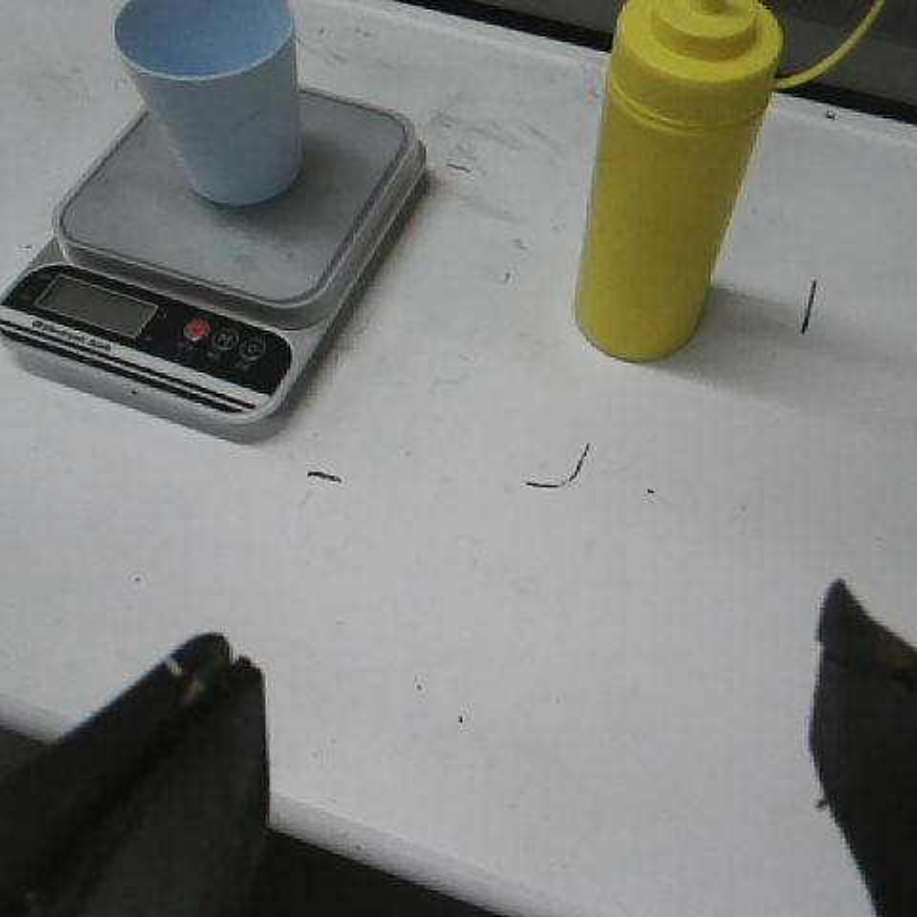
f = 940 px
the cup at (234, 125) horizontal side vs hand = left
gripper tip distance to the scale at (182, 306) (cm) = 37.7
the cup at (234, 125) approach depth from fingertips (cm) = 33.2
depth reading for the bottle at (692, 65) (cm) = 33.2
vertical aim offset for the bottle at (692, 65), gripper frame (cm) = up by 7.6
